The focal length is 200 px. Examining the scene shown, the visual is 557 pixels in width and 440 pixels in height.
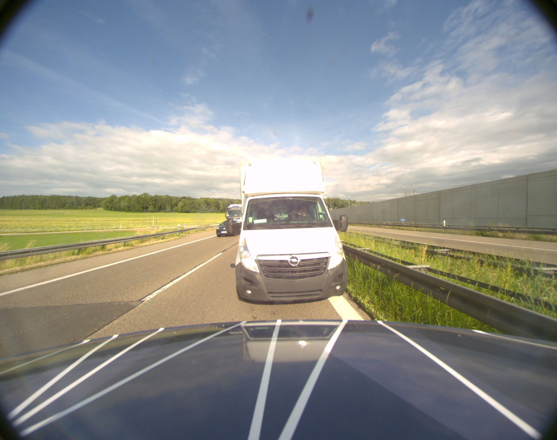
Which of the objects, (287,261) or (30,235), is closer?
(287,261)

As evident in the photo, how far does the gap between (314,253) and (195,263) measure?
6.43 m

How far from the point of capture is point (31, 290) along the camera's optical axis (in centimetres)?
536

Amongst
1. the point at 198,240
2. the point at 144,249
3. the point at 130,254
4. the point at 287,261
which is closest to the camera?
the point at 287,261

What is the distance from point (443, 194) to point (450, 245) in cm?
2214

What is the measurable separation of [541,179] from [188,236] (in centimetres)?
3582

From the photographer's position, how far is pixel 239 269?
319 cm

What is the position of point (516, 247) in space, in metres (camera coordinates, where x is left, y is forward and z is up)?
(-13.67, 11.27, -1.43)

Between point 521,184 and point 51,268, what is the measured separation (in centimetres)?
3590

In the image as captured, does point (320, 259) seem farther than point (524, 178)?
No

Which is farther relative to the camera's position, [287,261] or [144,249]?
[144,249]

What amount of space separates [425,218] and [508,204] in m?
11.8

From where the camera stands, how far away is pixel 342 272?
3115 mm

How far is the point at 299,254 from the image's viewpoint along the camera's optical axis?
3.07 metres

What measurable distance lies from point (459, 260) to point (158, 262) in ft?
33.8

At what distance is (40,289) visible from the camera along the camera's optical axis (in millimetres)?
5466

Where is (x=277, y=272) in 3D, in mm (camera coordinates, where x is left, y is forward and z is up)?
(32, 2887, -735)

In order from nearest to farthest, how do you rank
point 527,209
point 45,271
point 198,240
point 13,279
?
point 13,279 < point 45,271 < point 198,240 < point 527,209

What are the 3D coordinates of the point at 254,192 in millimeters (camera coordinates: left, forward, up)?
(547, 4291, 652)

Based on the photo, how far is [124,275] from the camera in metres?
6.50

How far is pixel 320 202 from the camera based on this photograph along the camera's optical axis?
14.7 feet

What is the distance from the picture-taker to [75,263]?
8839mm

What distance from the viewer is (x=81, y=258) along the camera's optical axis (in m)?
9.40
